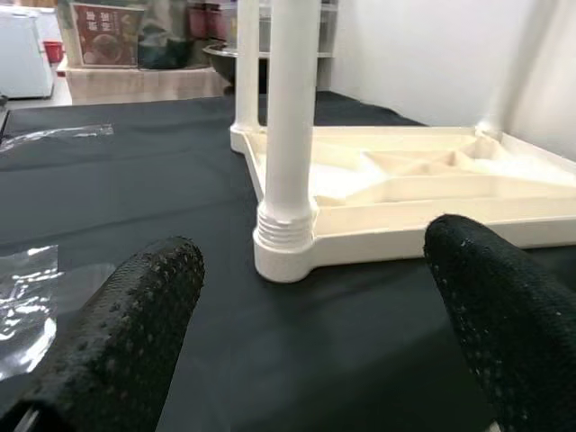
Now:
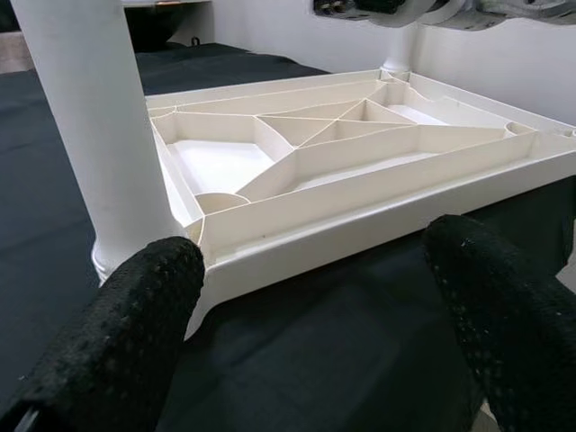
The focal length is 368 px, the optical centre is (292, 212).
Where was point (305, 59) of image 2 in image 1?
[407, 112]
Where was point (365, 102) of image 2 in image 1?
[454, 152]
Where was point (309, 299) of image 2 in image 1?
[384, 276]
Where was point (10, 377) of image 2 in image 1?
hidden
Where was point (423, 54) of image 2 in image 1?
[517, 118]
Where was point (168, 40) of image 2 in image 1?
hidden
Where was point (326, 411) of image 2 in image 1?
[385, 338]
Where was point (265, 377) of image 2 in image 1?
[347, 311]
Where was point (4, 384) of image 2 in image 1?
hidden
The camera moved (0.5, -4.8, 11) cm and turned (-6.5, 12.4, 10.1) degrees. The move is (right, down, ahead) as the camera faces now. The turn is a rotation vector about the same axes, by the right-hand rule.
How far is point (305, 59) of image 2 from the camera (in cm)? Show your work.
Match in image 1: (407, 112)
Lens distortion: small
With the camera's turn undone = (407, 112) rotated by (6.5, -12.4, -10.1) degrees = (304, 58)
Shift in x = 304 - 305 = -1 px, too small to triangulate
Depth by eye ~ 78.8 cm
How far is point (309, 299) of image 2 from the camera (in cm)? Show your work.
Match in image 1: (384, 276)
Lens distortion: small
With the camera's turn undone = (384, 276) rotated by (6.5, -12.4, -10.1) degrees = (308, 223)
Shift in y = 223 - 299 = -76 px
Pixels from centre = 223 - 212 = 11 px
Depth = (focal length * move down - pixels from centre * move ahead) / shift = (368 * (-4.8) - 11 * 11) / (-76) = (-1766.4 - 121) / (-76) = -1887.4 / (-76) = 24.8 cm
